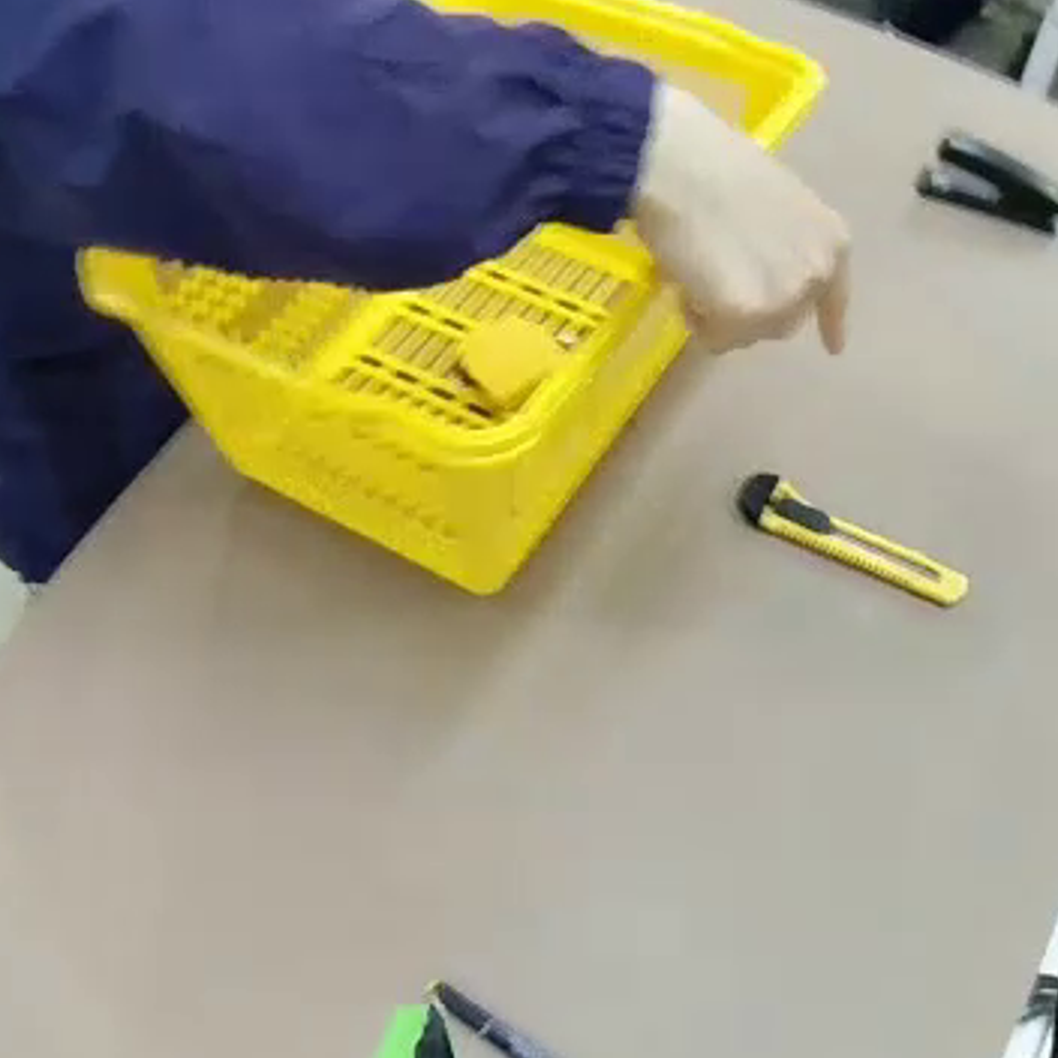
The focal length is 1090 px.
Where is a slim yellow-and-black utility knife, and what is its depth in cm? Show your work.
Location: (776, 509)
Edges: (739, 487), (954, 602)
Apparent span = sqrt((954 - 739)^2 + (602 - 487)^2) = 244 px
True span ≈ 14.3 cm
Distance from the camera = focal length * true span / apparent span = 1090 * 14.3 / 244 = 63.9 cm
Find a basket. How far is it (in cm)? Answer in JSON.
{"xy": [335, 398], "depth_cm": 41.5}
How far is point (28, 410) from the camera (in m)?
0.56
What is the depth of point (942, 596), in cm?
62.2
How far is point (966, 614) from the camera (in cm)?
62.8
